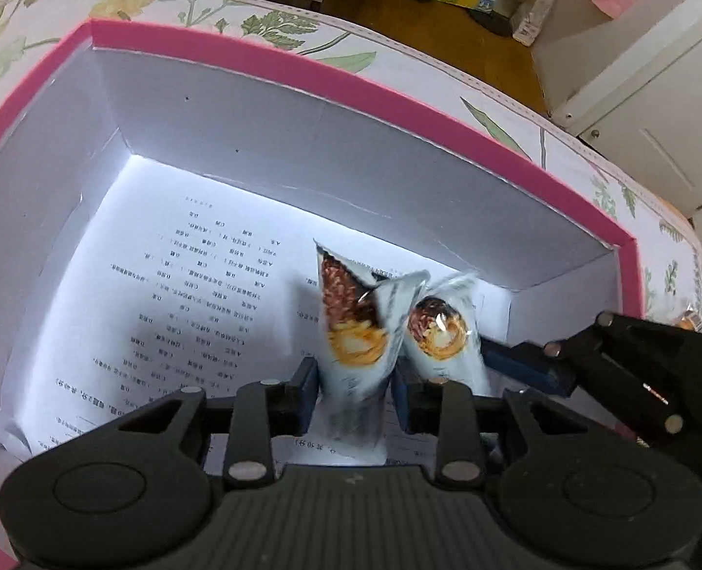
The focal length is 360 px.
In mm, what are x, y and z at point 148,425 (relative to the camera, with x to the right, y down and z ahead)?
(-48, 34, 73)

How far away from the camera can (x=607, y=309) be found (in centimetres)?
15.3

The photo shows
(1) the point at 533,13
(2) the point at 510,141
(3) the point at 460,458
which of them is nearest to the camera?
(3) the point at 460,458

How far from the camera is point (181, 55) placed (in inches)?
4.48

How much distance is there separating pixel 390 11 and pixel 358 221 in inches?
47.03

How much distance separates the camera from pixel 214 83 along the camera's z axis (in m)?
0.13

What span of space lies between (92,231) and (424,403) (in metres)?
0.20

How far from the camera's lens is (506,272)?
21.1 centimetres

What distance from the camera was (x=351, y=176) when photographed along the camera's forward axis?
168mm

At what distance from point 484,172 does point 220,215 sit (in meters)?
0.14

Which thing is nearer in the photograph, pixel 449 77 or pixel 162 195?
pixel 162 195

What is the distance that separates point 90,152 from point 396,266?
0.621 ft

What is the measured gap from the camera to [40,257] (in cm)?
13.5

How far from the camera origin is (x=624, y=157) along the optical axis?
1079 millimetres

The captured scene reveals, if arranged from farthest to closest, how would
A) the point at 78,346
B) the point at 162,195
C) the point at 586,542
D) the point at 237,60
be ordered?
the point at 162,195, the point at 78,346, the point at 237,60, the point at 586,542

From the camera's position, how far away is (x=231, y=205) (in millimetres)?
199

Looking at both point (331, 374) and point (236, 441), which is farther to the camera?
point (331, 374)

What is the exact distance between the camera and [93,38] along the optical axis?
0.10 m

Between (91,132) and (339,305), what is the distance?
0.16m

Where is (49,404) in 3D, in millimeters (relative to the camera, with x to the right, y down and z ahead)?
(-164, 66, 139)

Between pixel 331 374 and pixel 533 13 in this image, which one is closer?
pixel 331 374

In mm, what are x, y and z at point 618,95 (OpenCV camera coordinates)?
(901, -636, 849)

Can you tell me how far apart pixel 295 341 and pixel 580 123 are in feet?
4.43
